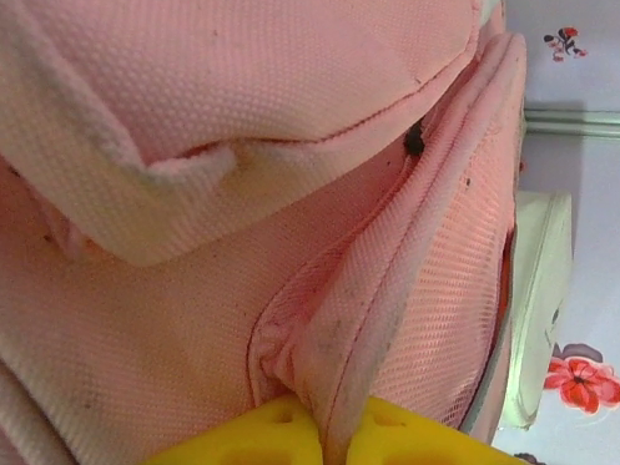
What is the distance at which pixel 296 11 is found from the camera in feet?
0.23

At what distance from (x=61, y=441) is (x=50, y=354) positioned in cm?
1.3

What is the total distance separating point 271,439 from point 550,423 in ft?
2.30

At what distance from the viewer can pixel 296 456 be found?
68 millimetres

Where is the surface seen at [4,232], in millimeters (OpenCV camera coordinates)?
(-39, 0, 63)

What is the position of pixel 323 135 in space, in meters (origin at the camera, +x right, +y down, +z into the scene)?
(0.002, -0.014, 0.072)

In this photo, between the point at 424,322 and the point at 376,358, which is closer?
the point at 376,358

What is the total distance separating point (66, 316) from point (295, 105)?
0.141 feet

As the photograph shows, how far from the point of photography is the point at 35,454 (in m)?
0.07

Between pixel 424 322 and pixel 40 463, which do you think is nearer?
pixel 40 463

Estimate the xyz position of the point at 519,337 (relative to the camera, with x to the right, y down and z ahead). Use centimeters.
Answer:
(19.4, 9.7, 44.3)

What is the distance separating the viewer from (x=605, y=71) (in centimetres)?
59.3

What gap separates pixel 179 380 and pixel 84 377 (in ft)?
0.05

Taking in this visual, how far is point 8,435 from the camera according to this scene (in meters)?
0.06

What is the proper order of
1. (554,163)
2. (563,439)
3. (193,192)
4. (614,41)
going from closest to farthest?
(193,192)
(614,41)
(563,439)
(554,163)

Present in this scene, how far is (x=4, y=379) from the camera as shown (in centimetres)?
6.3

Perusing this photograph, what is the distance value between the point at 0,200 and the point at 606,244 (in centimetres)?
75.5

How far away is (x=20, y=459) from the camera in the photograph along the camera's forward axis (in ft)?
0.21

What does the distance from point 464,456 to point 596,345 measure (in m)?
0.69

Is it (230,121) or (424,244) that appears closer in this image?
(230,121)

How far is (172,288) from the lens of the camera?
7.9 cm

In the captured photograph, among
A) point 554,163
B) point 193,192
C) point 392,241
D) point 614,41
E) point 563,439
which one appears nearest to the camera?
point 193,192

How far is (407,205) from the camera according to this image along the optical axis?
8.6cm
